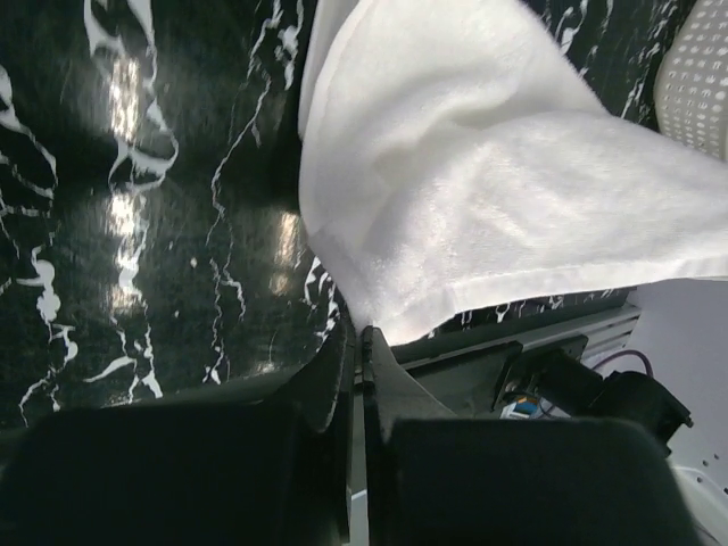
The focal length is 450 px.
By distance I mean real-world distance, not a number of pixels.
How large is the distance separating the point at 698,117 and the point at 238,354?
476 mm

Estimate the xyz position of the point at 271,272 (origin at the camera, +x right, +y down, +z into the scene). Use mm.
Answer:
(-55, -3, 260)

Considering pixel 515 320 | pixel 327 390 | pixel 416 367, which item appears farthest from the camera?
pixel 515 320

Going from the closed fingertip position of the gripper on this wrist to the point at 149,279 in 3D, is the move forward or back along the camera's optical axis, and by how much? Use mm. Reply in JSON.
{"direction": "forward", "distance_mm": 69}

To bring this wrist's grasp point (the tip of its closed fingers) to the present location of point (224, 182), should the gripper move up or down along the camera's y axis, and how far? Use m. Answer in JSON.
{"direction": "up", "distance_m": 0.067}

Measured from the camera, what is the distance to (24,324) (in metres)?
0.192

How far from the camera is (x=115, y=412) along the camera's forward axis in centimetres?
3.4

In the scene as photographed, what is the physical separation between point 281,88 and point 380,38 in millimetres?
62

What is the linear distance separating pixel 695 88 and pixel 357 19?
1.248 feet

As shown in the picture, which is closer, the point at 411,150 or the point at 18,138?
the point at 18,138

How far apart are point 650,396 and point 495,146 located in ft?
1.221

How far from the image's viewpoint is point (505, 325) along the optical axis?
0.473m

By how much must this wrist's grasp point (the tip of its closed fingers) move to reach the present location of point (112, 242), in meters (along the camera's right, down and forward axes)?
(-0.114, -0.035, 0.051)

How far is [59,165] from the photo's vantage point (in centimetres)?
17.6

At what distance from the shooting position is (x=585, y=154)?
0.264 meters

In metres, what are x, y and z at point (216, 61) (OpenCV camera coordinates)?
(-0.066, -0.096, 0.196)

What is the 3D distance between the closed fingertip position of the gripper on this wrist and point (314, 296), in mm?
144

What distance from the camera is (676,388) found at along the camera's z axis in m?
0.733

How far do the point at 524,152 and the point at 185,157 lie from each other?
0.184 m

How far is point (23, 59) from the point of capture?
157 millimetres

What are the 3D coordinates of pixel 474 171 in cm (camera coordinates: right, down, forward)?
(6.1, -5.9, 24.6)

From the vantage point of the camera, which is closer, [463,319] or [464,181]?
[464,181]

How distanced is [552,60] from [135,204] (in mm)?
296

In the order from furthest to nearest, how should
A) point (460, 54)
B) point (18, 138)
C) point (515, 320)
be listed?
point (515, 320)
point (460, 54)
point (18, 138)

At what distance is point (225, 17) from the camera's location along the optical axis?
7.50 inches

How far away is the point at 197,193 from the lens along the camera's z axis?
0.215 meters
